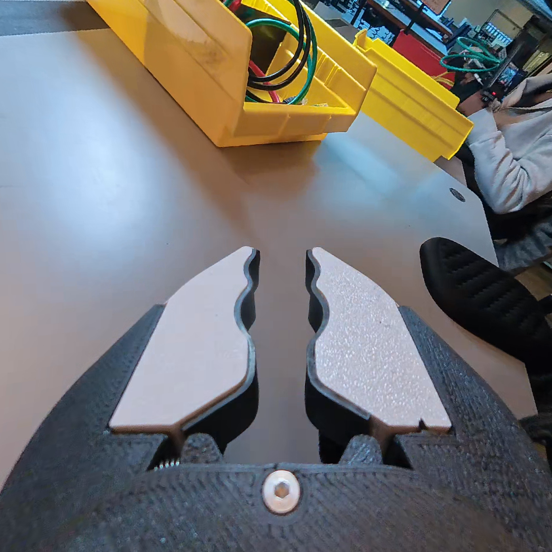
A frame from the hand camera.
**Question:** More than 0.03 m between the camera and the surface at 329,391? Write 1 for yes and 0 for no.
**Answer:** 1

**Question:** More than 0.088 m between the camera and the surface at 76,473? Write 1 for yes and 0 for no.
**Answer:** 0

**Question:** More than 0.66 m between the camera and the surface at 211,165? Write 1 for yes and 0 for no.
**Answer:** 0

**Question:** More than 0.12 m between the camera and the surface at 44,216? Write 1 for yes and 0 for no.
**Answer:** 1

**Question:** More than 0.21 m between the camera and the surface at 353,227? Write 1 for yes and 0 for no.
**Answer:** 1

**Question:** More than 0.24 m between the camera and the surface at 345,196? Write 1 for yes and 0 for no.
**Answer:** 1

